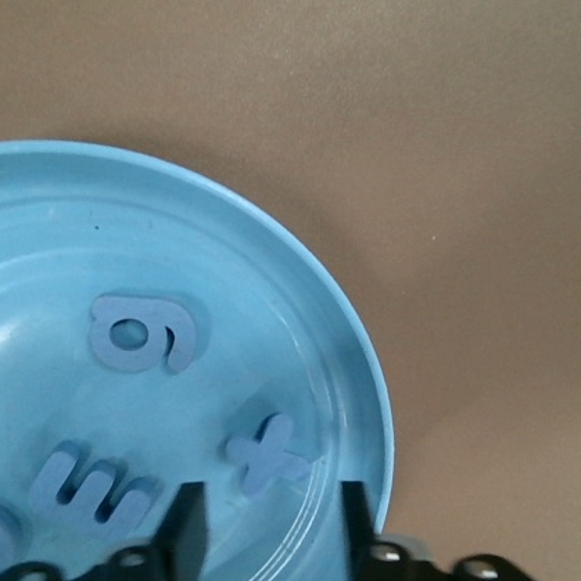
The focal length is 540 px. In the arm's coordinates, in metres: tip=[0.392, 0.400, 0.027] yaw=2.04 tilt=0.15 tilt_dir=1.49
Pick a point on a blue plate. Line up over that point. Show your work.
Blue plate: at (318, 298)
Spot straight below the gripper: (267, 476)
Error right in the picture ~ 0.017 m
Error up in the picture ~ 0.062 m
Picture right, in the arm's axes = (cos(yaw), sin(yaw)) = (cos(2.04), sin(2.04)) = (-0.452, 0.892)
Picture up, in the arm's axes = (-sin(yaw), cos(yaw)) = (-0.892, -0.452)
Move = error right * picture right + error up * picture up = 0.017 * (-0.452, 0.892) + 0.062 * (-0.892, -0.452) = (-0.063, -0.013) m
Target = tip + move = (0.392, 0.400) + (-0.063, -0.013) = (0.329, 0.387) m
Distance to move = sqrt((-0.063)**2 + (-0.013)**2) = 0.064 m
Lined up before the move (within 0.02 m)? 0.064 >= 0.02, so no
